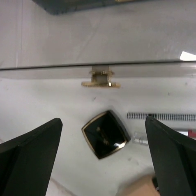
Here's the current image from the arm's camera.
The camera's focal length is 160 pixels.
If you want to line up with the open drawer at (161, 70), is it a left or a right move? right
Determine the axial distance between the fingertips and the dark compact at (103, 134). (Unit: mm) 47
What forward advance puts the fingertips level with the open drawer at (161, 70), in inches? 4.7
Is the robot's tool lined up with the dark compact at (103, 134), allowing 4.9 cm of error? No.
